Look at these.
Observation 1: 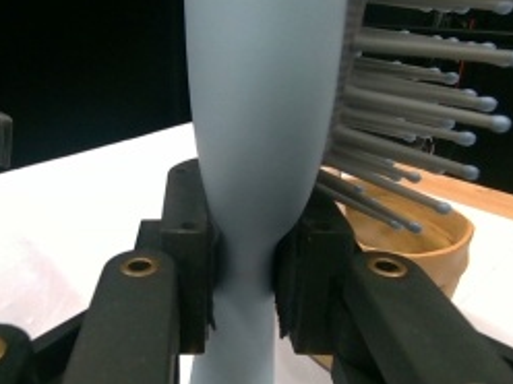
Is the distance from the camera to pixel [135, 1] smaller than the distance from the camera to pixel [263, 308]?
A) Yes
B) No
B
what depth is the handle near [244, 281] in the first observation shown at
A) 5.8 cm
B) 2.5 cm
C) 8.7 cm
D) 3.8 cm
C
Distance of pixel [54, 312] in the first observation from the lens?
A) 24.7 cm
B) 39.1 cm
A
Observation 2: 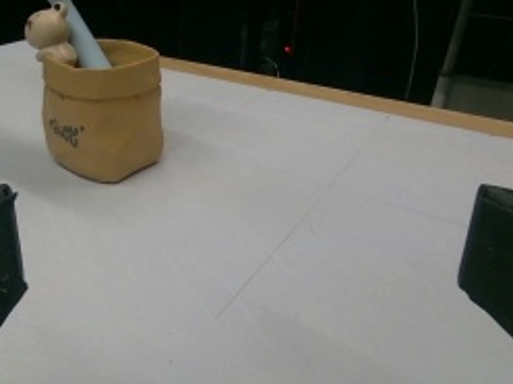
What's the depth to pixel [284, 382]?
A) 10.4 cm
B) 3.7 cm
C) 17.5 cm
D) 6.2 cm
C
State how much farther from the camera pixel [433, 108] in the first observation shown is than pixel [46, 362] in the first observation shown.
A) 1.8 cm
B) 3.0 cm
B
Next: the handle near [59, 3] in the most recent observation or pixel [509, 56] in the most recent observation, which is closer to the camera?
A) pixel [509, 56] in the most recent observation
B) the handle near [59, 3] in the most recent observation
B
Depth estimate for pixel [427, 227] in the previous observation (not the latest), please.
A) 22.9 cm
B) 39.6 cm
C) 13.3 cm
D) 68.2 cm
A
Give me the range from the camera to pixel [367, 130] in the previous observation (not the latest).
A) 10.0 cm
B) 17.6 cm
A
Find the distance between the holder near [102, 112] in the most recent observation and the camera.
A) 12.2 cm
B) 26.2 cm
B
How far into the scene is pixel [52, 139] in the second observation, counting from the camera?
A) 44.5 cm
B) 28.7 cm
B
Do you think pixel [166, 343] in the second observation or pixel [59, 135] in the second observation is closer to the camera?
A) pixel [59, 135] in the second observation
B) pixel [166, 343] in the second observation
B
